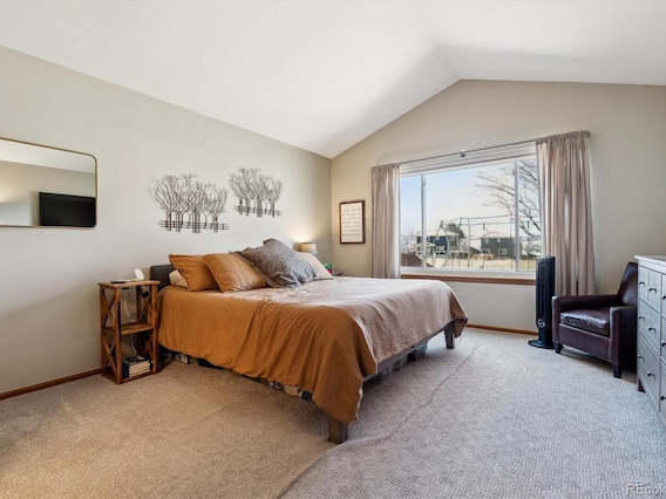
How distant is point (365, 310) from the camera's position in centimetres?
214

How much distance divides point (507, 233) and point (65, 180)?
15.2ft

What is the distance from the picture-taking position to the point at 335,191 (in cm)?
557

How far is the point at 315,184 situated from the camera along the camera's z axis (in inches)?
209

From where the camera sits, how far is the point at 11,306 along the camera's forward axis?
2.43 metres

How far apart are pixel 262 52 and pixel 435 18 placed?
160 centimetres

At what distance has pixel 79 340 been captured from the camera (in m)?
2.79

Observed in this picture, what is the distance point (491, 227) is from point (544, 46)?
6.68ft

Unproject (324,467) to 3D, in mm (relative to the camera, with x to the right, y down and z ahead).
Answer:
(-43, 1038, 1604)

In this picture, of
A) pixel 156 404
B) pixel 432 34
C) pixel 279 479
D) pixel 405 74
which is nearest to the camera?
pixel 279 479

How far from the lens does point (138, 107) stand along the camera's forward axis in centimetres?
316

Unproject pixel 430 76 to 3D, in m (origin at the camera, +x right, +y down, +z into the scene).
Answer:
(1.19, -2.11, 4.15)

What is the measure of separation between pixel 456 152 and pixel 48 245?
4.43m

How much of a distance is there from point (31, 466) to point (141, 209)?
7.15ft

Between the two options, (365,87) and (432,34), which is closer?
(432,34)

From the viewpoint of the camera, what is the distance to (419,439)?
1.85 m

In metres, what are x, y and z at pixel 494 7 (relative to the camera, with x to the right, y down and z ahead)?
(1.27, -1.91, 2.69)

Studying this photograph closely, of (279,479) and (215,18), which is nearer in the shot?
(279,479)

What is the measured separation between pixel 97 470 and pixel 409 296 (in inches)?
84.5

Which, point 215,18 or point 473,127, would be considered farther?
point 473,127

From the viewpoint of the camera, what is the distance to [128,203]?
10.2ft

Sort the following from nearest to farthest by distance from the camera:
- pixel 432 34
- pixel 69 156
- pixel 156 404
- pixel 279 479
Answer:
pixel 279 479, pixel 156 404, pixel 69 156, pixel 432 34

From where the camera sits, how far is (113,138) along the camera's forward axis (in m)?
2.99
